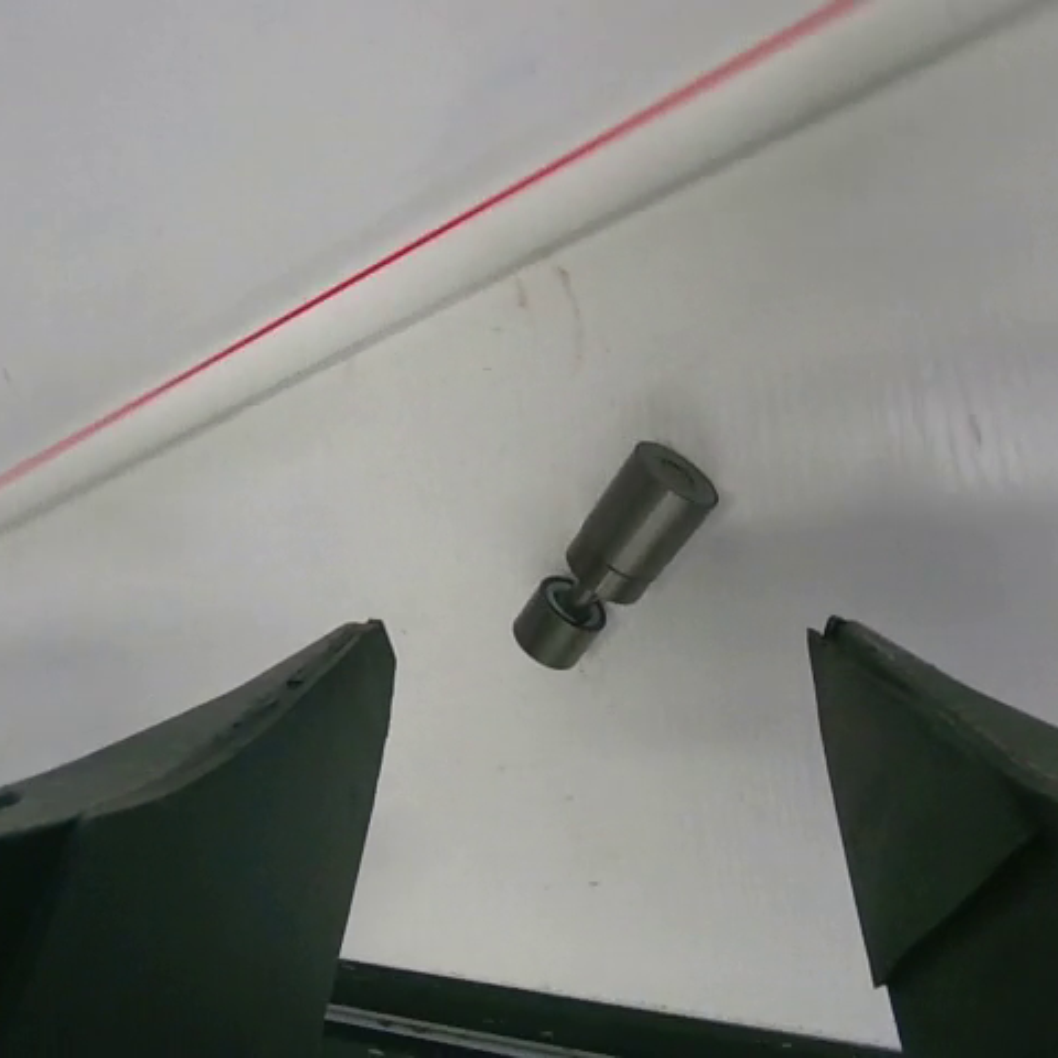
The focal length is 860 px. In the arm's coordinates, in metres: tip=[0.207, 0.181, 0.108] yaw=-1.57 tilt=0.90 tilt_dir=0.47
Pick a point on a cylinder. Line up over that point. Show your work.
Cylinder: at (657, 497)
Where the gripper would land: (789, 566)
Gap right in the picture ≈ -0.028 m
Gap up in the picture ≈ 0.020 m
Picture right, in the arm's axes = (cos(yaw), sin(yaw)) = (cos(-1.57), sin(-1.57)) = (0.001, -1.000)
Picture up, in the arm's axes = (-sin(yaw), cos(yaw)) = (1.000, 0.001)
Move = gap right × picture right + gap up × picture up = -0.028 × (0.001, -1.000) + 0.020 × (1.000, 0.001) = (0.020, 0.028) m
New position = tip + move = (0.207, 0.181) + (0.020, 0.028) = (0.227, 0.209) m
Distance to move = √(0.020² + 0.028²) = 0.034 m
Lined up already (within 0.02 m)? 0.034 ≥ 0.02, so no
